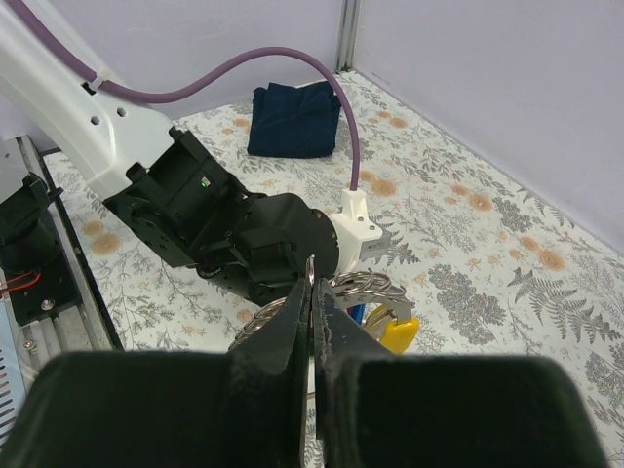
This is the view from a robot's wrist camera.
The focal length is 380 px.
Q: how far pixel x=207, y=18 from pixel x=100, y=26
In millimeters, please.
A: 193
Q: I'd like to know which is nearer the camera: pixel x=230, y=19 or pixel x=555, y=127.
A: pixel x=555, y=127
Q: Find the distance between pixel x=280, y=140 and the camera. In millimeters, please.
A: 702
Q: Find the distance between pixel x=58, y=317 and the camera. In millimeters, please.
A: 467
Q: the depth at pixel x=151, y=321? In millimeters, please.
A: 475
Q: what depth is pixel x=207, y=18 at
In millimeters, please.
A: 737
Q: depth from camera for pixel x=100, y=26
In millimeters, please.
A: 645
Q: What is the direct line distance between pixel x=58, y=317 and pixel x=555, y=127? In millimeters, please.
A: 804
